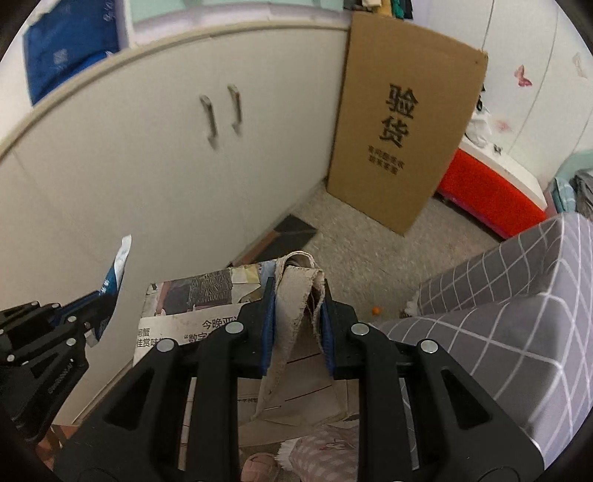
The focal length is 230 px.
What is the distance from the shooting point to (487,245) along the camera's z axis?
93.2cm

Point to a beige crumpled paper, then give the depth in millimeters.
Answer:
(296,292), 103 millimeters

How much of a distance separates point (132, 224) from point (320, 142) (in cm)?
71.1

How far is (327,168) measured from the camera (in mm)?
1032

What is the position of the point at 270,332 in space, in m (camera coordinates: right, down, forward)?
(-0.011, 0.042, 0.085)

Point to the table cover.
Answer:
(519, 333)

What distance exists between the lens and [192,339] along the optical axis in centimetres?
10.7

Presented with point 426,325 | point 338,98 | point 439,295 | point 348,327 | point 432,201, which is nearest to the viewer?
point 348,327

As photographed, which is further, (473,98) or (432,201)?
(432,201)

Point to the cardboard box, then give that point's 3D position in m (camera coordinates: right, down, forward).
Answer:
[400,129], at (0.349, -0.332, 0.666)

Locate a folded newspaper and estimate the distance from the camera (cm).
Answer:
(193, 307), 12.1 cm

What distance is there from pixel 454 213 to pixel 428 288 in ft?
3.242

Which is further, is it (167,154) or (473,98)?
(473,98)

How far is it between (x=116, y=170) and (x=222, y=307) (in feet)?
1.125

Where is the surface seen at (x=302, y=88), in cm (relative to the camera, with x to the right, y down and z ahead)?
(1.4, -39.9, 56.5)

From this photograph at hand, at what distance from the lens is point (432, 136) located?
0.607 metres

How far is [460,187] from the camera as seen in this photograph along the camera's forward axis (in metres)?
0.946

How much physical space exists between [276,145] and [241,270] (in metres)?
0.565

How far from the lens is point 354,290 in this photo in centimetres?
80.2

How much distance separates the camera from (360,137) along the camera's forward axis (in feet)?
2.602

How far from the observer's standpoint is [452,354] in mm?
120
